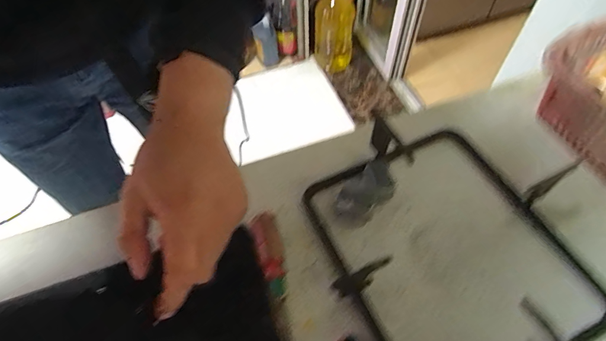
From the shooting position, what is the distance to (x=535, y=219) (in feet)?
1.171

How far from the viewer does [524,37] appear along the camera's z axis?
709 millimetres

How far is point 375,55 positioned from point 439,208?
4.438 ft

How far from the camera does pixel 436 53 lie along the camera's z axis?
176.1 centimetres

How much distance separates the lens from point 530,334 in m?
0.292

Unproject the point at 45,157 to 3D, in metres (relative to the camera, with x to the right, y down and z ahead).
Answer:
(-0.373, -0.018, 0.518)

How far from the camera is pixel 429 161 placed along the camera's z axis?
1.328 ft

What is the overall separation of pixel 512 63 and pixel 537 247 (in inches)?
21.75

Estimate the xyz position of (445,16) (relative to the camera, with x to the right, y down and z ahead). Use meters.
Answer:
(0.716, -0.773, 1.898)

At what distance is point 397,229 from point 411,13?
113.7 centimetres

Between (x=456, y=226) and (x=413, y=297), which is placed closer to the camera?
(x=413, y=297)

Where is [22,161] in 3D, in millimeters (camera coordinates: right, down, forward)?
(-403, -12, 514)

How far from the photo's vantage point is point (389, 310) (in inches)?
12.29

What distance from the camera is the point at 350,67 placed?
5.291 feet

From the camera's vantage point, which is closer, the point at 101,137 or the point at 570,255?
the point at 570,255

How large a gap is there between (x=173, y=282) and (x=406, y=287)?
20.6 cm

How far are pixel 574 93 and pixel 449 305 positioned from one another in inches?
9.35

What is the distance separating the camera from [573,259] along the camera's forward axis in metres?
0.335

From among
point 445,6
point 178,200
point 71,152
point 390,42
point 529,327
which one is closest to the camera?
point 178,200

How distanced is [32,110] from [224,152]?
36.0 cm

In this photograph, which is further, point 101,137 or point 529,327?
point 101,137

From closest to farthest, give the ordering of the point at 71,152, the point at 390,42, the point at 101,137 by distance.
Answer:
the point at 71,152 → the point at 101,137 → the point at 390,42

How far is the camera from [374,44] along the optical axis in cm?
162.5
